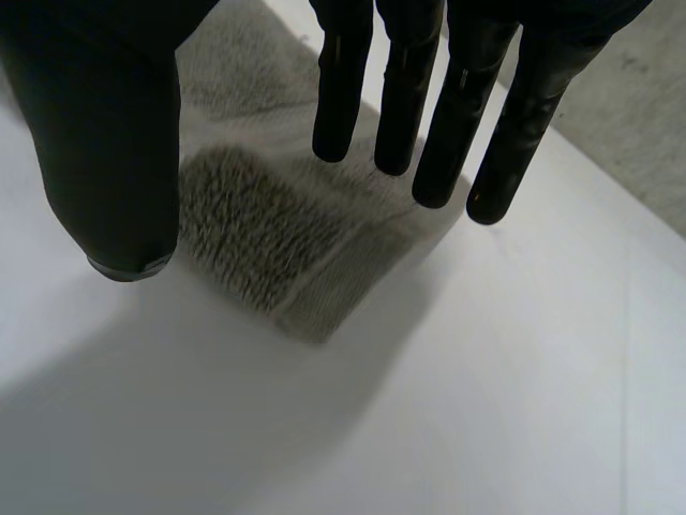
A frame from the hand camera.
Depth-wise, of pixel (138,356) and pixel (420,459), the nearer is pixel (138,356).
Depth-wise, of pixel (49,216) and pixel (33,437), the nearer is pixel (33,437).
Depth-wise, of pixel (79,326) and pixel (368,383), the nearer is pixel (79,326).
